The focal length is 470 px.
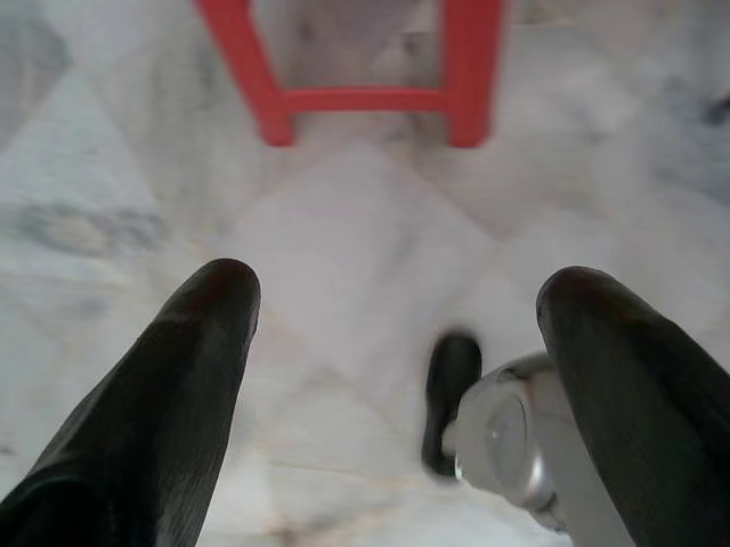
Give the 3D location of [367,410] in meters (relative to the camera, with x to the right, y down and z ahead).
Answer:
(0.000, 0.187, 0.634)

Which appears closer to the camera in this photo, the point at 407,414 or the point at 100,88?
the point at 407,414

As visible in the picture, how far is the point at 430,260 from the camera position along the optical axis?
25.42 inches

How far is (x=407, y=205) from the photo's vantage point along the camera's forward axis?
2.172 feet

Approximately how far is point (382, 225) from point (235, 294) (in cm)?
57.5

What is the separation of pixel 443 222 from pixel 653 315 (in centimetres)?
58.6

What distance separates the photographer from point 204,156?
2.322 ft

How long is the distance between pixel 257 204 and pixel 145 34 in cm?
39.2

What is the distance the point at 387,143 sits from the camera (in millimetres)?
682

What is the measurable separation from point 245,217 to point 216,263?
609 millimetres

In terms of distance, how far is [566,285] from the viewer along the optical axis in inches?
3.80

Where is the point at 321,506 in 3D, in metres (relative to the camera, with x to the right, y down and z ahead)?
(-0.064, 0.318, 0.633)

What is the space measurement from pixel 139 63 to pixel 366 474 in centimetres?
75.3

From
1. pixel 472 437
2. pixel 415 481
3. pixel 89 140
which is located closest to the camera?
pixel 472 437

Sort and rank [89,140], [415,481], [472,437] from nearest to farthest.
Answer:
[472,437], [415,481], [89,140]

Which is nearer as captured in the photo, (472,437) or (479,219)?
(472,437)

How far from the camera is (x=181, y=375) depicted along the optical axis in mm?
64

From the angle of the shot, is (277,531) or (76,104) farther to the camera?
(76,104)

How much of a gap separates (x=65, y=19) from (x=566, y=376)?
1.04 metres

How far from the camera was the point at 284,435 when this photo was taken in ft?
2.12

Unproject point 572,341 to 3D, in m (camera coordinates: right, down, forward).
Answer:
(0.040, 0.013, 0.090)

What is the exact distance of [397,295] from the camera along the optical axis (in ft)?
2.12

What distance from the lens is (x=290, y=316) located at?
0.66 meters
